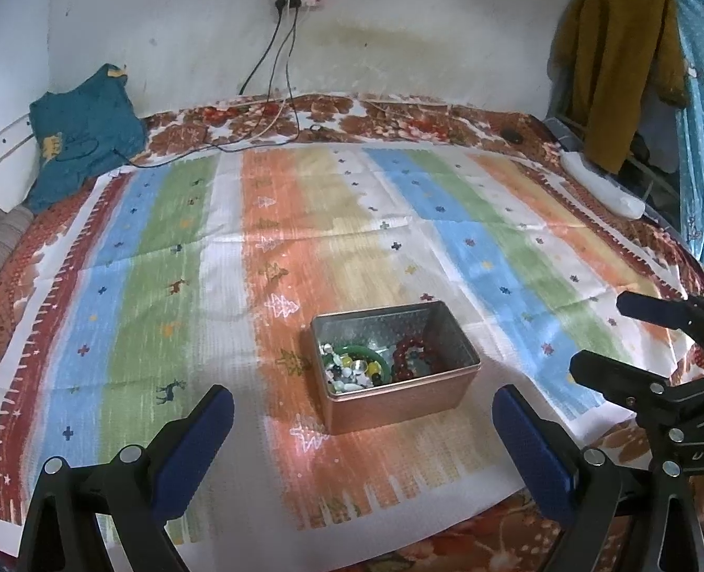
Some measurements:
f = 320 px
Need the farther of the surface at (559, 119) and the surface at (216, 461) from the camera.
surface at (559, 119)
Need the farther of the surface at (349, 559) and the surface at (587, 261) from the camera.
surface at (587, 261)
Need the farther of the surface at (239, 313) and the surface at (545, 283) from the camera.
surface at (545, 283)
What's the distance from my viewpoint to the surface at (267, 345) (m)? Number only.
0.335
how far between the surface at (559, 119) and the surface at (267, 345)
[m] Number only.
1.565
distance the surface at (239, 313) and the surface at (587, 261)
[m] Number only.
0.667
